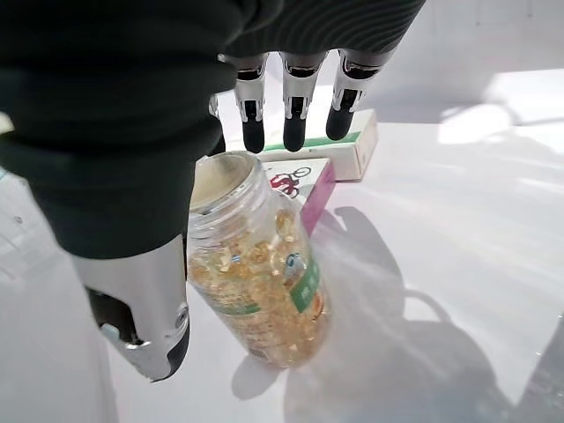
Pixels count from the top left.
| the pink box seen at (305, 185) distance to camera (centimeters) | 23 |
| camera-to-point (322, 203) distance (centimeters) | 23 |
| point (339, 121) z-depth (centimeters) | 13 |
